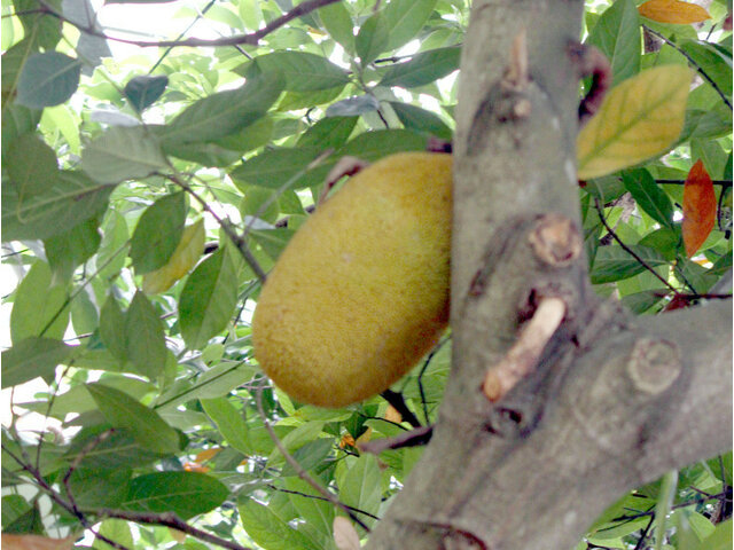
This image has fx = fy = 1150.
How long is the yellow leaf @ (634,122) in reality? Tell me briefly.
Answer:
0.16 m.
What's the minimum gripper opening that fits around the yellow leaf @ (634,122)? Tell me briefly.
Answer:
About 0.09 m, judging by the image.
how long is the thing, the jackfruit @ (360,285)
Tell me briefly.
Answer:
Around 0.30 m, longest side.
How much distance separates the camera from the yellow leaf @ (634,122)? Tell me briefly.
Answer:
Close to 1.22 m.
Measure longest side of the brown leaf @ (697,207). Tell me briefly.
Answer:
It measures roughly 0.13 m.
Which is closer to the camera if you compare the cut branch stub @ (525,350) and the jackfruit @ (360,285)? Tell me briefly.
Answer:
The cut branch stub, it seems.
Length of the green leaf @ (224,111) (longest side)? Tell me briefly.
Answer:
It comes to about 0.15 m.
Before I do anything, I need to know how wide the jackfruit @ (360,285) is. Tell me briefly.
Answer:
0.19 m
